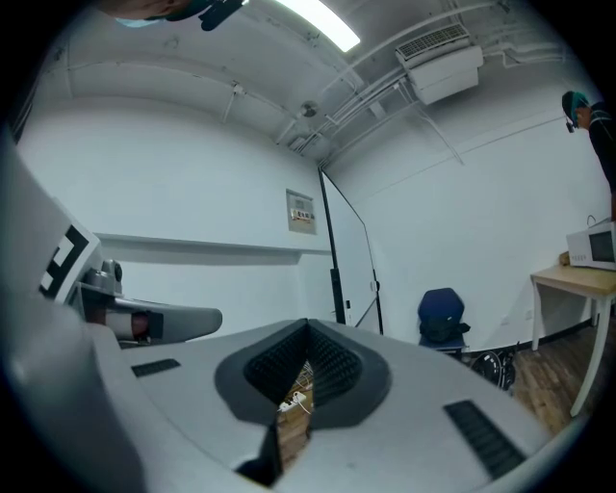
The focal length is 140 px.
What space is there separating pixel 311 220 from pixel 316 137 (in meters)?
1.265

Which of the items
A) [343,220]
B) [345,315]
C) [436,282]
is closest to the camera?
[345,315]

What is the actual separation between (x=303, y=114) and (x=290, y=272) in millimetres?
1807

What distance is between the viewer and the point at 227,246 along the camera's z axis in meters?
1.140

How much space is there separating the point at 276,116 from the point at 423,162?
1912 millimetres

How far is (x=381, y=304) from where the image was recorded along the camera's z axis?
1.645 m

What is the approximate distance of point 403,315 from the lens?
4.685 feet

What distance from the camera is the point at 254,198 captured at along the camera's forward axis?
1354mm

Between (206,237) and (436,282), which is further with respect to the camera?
(436,282)

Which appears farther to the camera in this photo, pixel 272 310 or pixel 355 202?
pixel 355 202

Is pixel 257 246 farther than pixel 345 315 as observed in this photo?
Yes

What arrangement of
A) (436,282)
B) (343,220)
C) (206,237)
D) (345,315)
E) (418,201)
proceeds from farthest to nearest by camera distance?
(418,201) > (436,282) > (206,237) > (343,220) > (345,315)

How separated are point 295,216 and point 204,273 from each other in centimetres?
113.0

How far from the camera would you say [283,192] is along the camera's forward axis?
64.54 inches

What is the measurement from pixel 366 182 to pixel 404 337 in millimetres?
2085

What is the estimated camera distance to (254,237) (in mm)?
1257

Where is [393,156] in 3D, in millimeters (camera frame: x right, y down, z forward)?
(1113, -1193, 1592)

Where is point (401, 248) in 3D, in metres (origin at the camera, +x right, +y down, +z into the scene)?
(1.078, 0.032, 1.528)

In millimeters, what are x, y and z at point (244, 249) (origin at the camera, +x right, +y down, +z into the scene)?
(-614, 36, 1315)

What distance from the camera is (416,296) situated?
1.356 meters

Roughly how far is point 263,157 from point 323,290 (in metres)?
1.803

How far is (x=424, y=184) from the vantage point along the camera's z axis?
132.9cm

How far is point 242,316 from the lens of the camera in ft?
3.696
